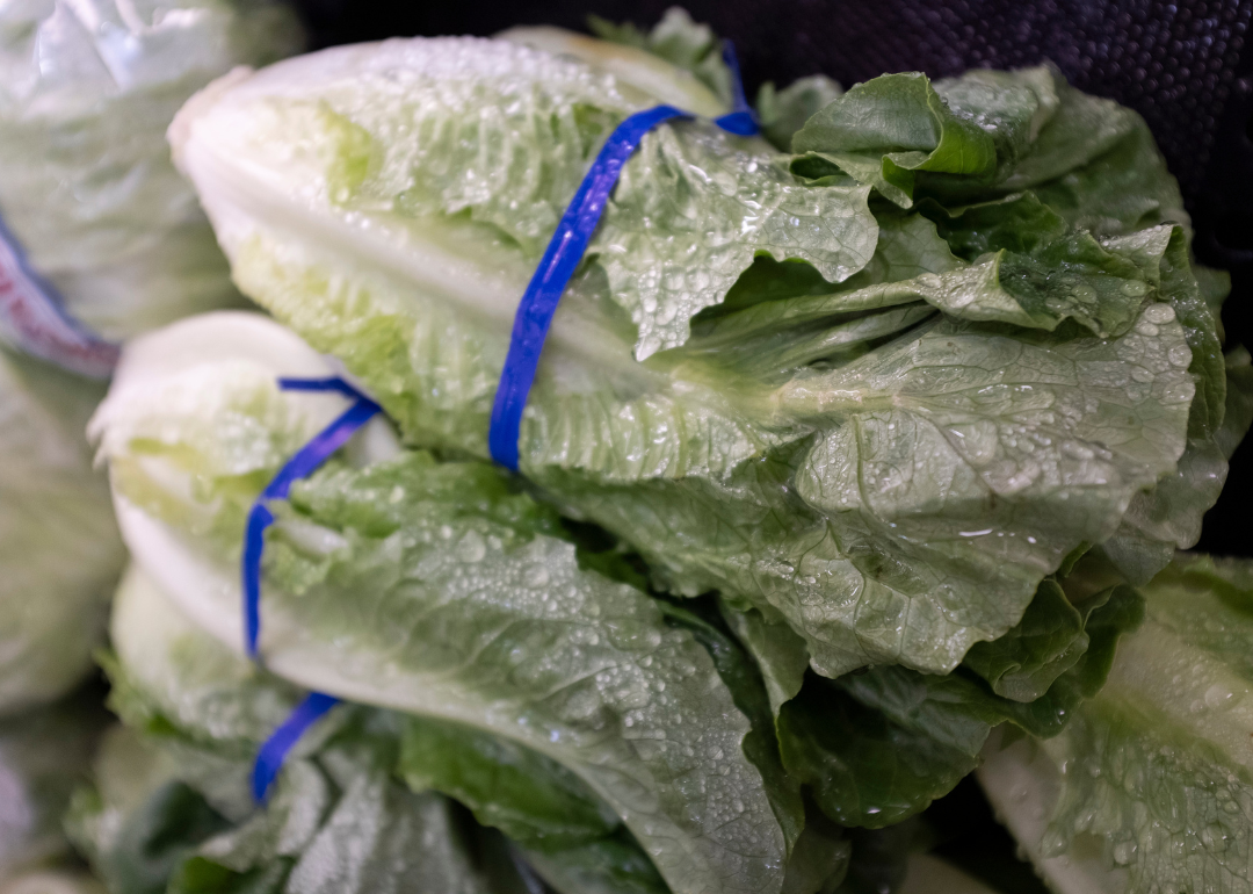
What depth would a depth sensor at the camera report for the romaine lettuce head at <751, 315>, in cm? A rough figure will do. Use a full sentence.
The camera sees the romaine lettuce head at <751, 315> at a depth of 23 cm.
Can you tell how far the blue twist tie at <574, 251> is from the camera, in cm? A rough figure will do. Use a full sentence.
The blue twist tie at <574, 251> appears at a camera distance of 24 cm.
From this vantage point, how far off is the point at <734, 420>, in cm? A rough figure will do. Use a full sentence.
The z-distance from the camera to the point at <734, 420> is 23 cm.
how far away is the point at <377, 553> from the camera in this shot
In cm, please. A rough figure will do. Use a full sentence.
The depth of the point at <377, 553> is 25 cm.
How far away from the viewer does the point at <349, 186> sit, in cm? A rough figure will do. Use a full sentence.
The distance between the lens and the point at <349, 186> is 26 cm.
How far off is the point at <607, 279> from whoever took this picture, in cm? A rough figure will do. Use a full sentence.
Along the camera's viewing axis, the point at <607, 279> is 24 cm out.
